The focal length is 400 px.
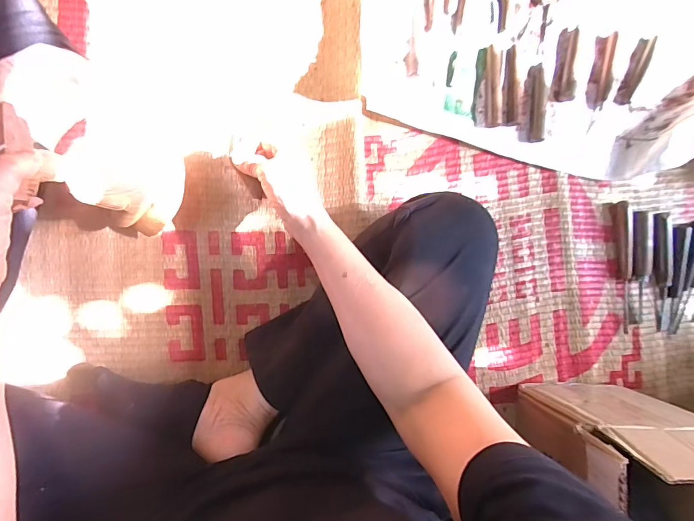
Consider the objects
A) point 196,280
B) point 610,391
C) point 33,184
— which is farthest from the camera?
point 610,391

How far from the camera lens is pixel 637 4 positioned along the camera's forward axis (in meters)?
0.569

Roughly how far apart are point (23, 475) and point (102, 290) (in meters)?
0.217

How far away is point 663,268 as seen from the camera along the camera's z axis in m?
0.588

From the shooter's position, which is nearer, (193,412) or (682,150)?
(193,412)

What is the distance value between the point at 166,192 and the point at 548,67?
20.46 inches

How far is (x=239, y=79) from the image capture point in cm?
51.3

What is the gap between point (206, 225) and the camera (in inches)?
19.63

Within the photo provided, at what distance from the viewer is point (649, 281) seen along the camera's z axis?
0.589m

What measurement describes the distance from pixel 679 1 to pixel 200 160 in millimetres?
680

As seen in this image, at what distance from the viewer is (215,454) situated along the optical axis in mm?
430

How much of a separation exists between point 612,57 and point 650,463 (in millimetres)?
503

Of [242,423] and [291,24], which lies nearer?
[242,423]

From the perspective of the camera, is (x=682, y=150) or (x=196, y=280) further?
(x=682, y=150)

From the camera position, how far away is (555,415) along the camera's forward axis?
0.482 metres

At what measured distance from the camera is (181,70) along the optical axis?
0.499 metres

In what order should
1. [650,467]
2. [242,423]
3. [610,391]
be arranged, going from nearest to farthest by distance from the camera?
[650,467] < [242,423] < [610,391]

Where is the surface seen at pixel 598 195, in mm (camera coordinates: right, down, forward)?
(352, -92, 586)

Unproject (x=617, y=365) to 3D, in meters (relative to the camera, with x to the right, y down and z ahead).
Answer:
(0.382, 0.150, 0.592)

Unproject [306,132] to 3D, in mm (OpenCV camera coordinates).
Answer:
(-56, -168, 520)

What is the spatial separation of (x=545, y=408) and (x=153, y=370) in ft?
1.602

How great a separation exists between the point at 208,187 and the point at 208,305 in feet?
0.495

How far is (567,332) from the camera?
583 millimetres
